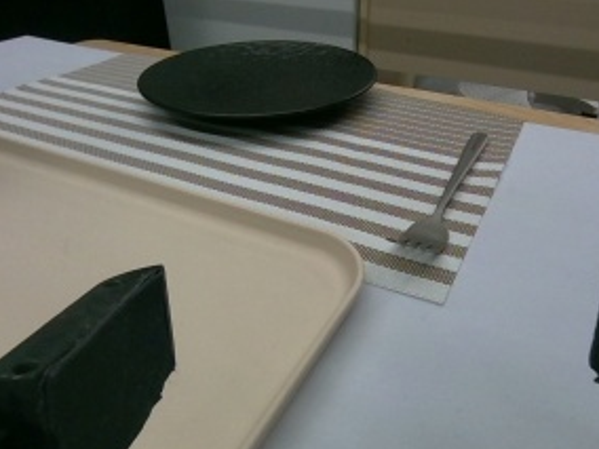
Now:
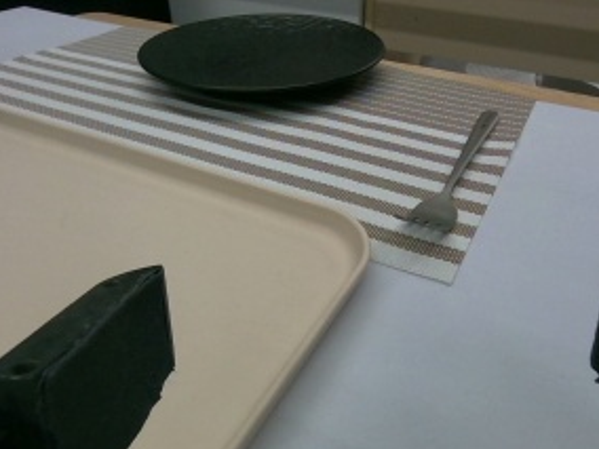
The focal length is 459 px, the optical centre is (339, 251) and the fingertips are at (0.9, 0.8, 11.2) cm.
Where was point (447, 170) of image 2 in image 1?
[438, 192]
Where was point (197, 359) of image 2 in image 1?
[196, 379]
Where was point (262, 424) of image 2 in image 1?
[262, 442]
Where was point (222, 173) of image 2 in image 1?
[219, 198]
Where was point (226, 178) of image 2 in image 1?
[222, 202]
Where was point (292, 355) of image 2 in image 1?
[289, 375]
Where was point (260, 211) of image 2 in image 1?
[257, 235]
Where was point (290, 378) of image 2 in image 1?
[288, 398]
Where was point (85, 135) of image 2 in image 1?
[85, 163]
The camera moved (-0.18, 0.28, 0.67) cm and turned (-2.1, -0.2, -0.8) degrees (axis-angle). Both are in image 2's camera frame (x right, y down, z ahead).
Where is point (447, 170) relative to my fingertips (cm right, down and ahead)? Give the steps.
In image 1: (438, 192)
Lens distortion: small
With the camera's turn undone = (438, 192) rotated by (2.1, 0.2, 0.8) degrees = (441, 176)
Parallax in x = 441 - 447 = -6 px, too small to triangulate
Depth by eye: about 28.2 cm
Right of the camera = (x - centre x) * depth / focal length = (447 - 339) * 28.2 / 459 = 6.6 cm
Down from the camera = (y - centre y) * depth / focal length = (170 - 251) * 28.2 / 459 = -5.0 cm
From the fingertips = (right, down, depth) - fingertips = (6.6, -5.0, 28.2) - (0.9, 0.8, 11.2) = (5.7, -5.8, 17.0) cm
Would closing now pinch that exact spot? no
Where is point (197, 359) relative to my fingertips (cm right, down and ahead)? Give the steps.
In image 1: (196, 379)
Lens distortion: small
With the camera's turn undone = (196, 379) rotated by (2.1, 0.2, 0.8) degrees = (197, 359)
Parallax in x = 197 - 197 = 0 px, too small to triangulate
Depth by eye: about 16.9 cm
Right of the camera = (x - centre x) * depth / focal length = (197 - 339) * 16.9 / 459 = -5.2 cm
Down from the camera = (y - centre y) * depth / focal length = (359 - 251) * 16.9 / 459 = 4.0 cm
From the fingertips = (right, down, depth) - fingertips = (-5.2, 4.0, 16.9) - (0.9, 0.8, 11.2) = (-6.1, 3.2, 5.7) cm
Would closing now pinch that exact spot? no
